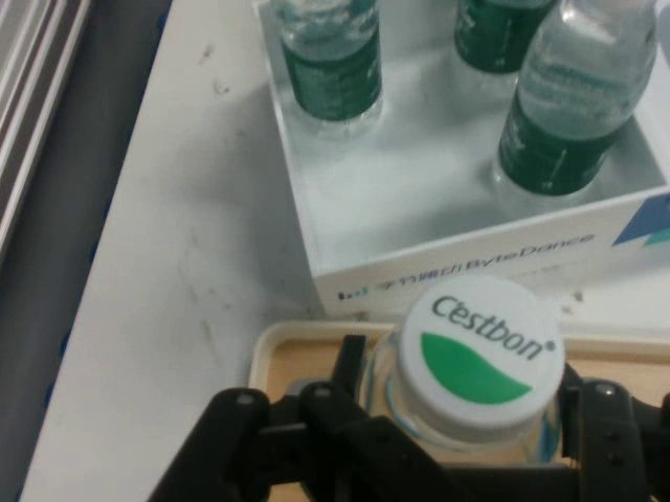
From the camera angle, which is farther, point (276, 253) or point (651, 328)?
point (276, 253)

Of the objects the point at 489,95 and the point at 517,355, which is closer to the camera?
the point at 517,355

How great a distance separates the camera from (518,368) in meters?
0.134

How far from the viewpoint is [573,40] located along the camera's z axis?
292 millimetres

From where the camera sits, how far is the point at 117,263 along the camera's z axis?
0.439 metres

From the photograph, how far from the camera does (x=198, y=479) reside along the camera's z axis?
0.105 meters

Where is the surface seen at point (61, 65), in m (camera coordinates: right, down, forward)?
(-0.262, -0.177, 0.611)

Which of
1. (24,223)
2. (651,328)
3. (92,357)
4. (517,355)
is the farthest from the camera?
(24,223)

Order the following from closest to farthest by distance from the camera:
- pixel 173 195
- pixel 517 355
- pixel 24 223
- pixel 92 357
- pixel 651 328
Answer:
pixel 517 355 → pixel 651 328 → pixel 92 357 → pixel 173 195 → pixel 24 223

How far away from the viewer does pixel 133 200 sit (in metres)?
0.457

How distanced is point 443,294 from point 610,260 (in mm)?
294

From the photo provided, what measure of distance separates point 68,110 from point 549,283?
497mm

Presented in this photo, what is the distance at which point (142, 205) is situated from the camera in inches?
17.89

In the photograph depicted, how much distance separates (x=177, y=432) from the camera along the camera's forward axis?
0.390m

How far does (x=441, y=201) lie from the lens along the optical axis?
0.428 m

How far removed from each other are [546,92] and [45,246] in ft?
1.618

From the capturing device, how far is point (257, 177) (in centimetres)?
45.3

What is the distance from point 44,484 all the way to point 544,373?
0.357m

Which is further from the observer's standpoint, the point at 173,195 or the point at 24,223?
the point at 24,223

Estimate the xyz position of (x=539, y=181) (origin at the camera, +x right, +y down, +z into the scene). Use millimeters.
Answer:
(119, -40, 372)

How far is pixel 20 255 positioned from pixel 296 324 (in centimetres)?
32.7

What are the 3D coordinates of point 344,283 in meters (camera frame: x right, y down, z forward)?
(0.005, 0.019, 0.356)
